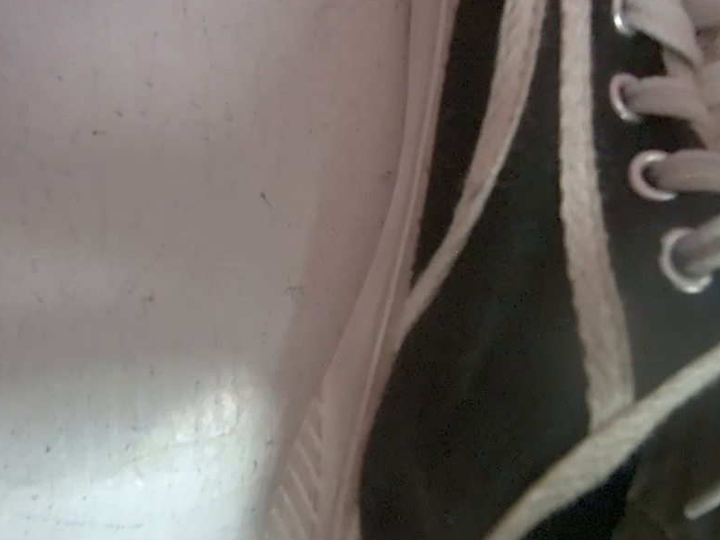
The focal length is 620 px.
Is point column 245, row 442 nearer the camera than point column 403, row 295 is? no
I'm wondering how far point column 244, row 133 is from point column 581, row 246. Use a full sentence. Measured point to point, point column 581, row 246 and point column 244, row 133 are 0.069 metres apart.
Say the depth of point column 329, row 304. Use a full sentence. Point column 329, row 304 appears at a camera distance of 0.141 metres.
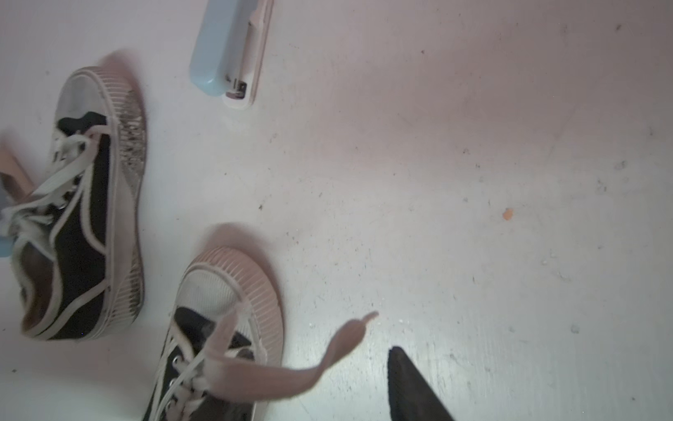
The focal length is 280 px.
Is point column 329, row 137 nearer the camera than point column 15, row 24 is? yes
I'm wondering how far point column 635, row 225 is from point column 465, row 37. Use a full sentence. Measured point to point, point column 465, row 37 and point column 635, row 225 are 0.151 metres apart.
Say the depth of point column 635, row 225. Use a full sentence. Point column 635, row 225 appears at a camera distance of 0.175 metres.
